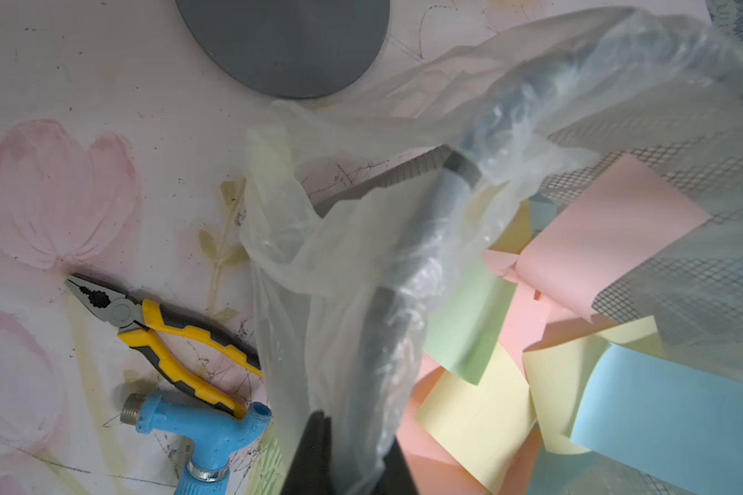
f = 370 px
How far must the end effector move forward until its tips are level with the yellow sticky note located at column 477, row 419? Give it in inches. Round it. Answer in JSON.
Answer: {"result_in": 3}
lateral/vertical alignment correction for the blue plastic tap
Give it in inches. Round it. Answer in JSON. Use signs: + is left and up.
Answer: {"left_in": 4, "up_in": -7}
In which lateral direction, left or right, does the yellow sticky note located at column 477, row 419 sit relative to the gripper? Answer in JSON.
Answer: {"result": "right"}
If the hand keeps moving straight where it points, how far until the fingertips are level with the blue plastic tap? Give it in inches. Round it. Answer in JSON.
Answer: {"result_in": 5}
